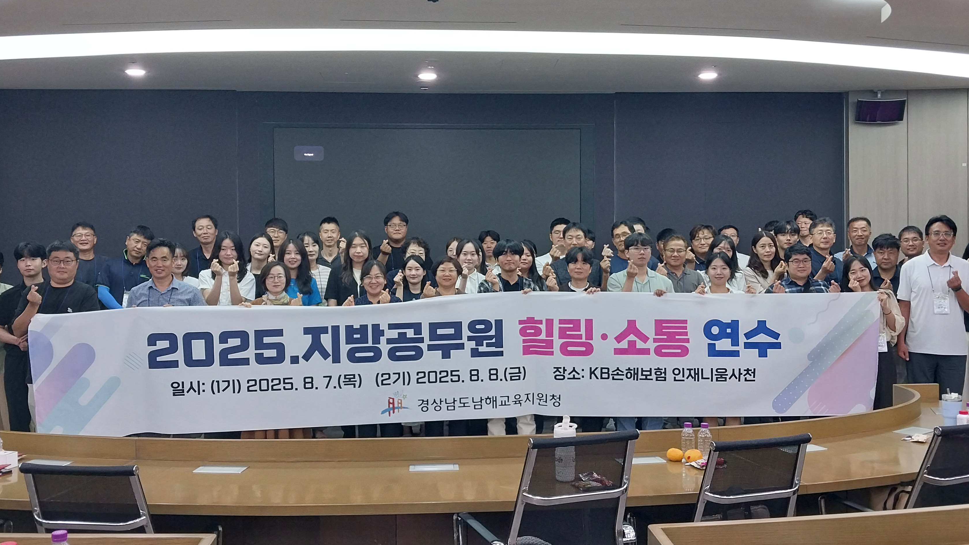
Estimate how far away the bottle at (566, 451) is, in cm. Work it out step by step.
Edge pixels: (565, 415), (564, 482)
Actual size ~ 26.3 cm
Apparent size = sqrt((565 - 564)**2 + (482 - 415)**2) = 67 px
Focal length ~ 890 px
Distance = focal length * actual size / apparent size = 890 * 26.3 / 67 = 349.4 cm
